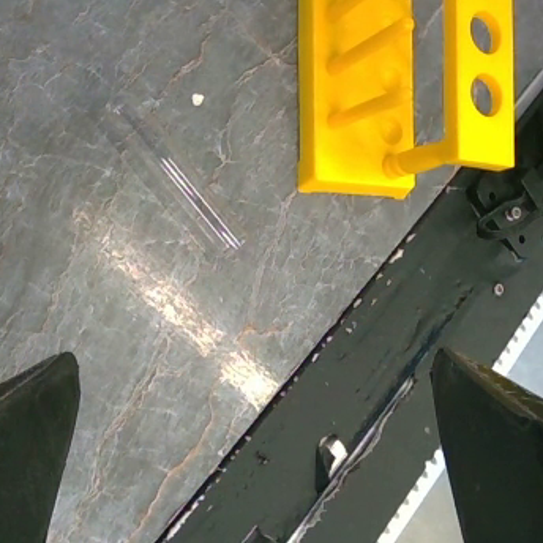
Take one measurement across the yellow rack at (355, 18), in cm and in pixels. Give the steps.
Physical size ≈ 11.7 cm
Edge pixels: (299, 53), (512, 53)
Apparent size = 512 − 299 = 213 px
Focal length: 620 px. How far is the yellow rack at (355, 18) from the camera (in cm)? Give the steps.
Depth = focal length × physical size ÷ apparent size = 620 × 11.7 ÷ 213 = 34.1 cm
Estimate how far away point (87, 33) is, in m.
0.31
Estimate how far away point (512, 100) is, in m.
0.32
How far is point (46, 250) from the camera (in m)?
0.30
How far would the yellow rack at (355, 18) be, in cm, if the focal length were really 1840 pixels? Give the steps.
Depth = focal length × physical size ÷ apparent size = 1840 × 11.7 ÷ 213 = 101.1 cm
